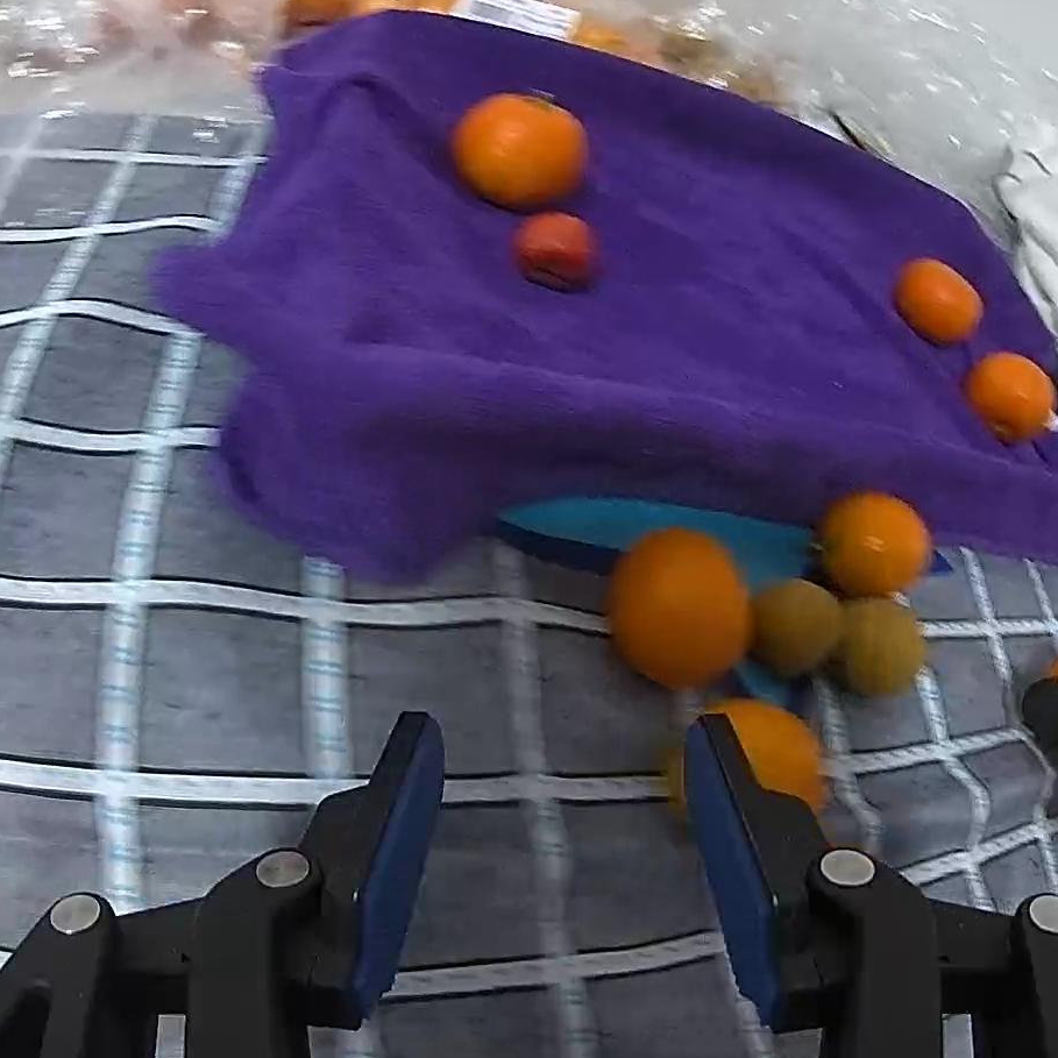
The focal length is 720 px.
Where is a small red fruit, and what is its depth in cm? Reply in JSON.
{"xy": [552, 245], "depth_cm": 19.7}
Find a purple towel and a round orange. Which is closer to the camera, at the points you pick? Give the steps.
Purple towel: at (739, 364), depth ≈ 22.5 cm
Round orange: at (681, 627), depth ≈ 14.9 cm
Compare the depths: 14.9 < 22.5
Answer: round orange
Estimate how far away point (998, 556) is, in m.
0.24
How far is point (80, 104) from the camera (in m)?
0.18
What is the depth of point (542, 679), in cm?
15.4
